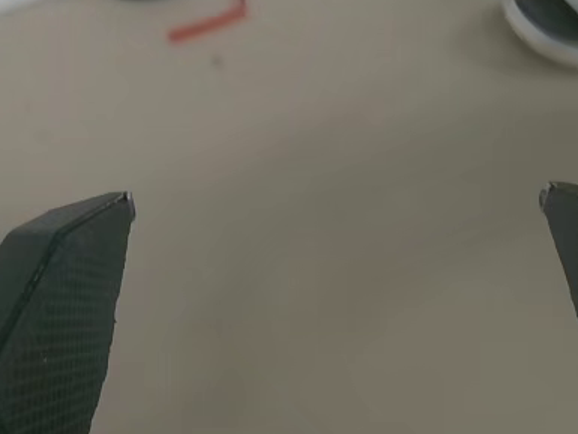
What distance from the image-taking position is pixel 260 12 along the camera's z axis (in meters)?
0.475

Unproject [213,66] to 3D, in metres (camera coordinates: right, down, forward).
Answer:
(-0.053, -0.105, 0.406)

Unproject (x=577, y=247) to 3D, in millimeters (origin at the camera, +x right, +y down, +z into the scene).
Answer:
(45, 5, 93)

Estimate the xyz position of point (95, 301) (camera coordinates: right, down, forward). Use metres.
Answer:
(-0.027, 0.012, 0.084)

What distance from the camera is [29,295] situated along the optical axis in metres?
0.066

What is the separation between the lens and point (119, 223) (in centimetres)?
9.5

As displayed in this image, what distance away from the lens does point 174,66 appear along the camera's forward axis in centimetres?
40.5

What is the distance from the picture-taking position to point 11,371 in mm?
61

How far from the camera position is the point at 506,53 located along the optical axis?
17.19 inches

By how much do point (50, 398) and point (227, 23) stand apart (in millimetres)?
428

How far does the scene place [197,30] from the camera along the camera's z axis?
1.475ft

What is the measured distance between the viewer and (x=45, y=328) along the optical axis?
6.8cm

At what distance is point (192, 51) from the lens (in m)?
0.423
